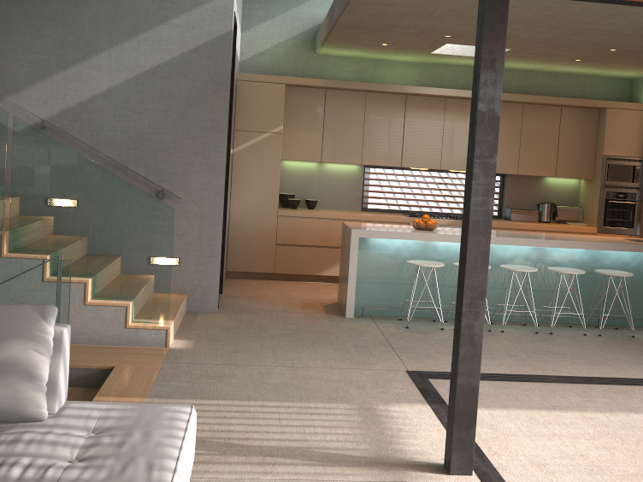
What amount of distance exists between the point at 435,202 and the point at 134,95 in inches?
187

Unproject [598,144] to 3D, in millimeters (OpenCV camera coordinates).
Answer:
(3682, -1277, 9909)

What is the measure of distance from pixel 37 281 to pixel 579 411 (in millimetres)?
3582

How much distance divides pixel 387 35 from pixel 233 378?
4.35m

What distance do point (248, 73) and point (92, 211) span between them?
443 cm

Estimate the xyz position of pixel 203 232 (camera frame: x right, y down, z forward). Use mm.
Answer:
(-1159, -91, 7426)

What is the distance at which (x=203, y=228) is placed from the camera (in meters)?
7.43

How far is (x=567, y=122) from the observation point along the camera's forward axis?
9920 mm

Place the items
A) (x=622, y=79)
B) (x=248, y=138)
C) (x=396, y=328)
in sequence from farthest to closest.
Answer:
(x=622, y=79) → (x=248, y=138) → (x=396, y=328)

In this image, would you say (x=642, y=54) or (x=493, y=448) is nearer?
(x=493, y=448)

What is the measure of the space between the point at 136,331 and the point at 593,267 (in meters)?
4.78

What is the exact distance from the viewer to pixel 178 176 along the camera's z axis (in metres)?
7.34

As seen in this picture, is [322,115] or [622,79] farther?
[622,79]

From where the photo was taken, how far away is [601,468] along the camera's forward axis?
4204mm

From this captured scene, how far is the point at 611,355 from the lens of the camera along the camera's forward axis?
6.76m

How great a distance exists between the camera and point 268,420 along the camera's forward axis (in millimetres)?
4592

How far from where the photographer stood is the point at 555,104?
981cm

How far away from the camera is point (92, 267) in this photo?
6.07 m

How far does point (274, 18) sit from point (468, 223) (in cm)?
679

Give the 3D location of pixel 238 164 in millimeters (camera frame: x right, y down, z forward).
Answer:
(-1028, -956, 9404)

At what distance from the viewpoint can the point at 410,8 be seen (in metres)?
6.53

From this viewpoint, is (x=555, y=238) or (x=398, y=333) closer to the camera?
(x=398, y=333)

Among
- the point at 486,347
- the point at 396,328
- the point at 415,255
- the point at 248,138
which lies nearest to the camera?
the point at 486,347
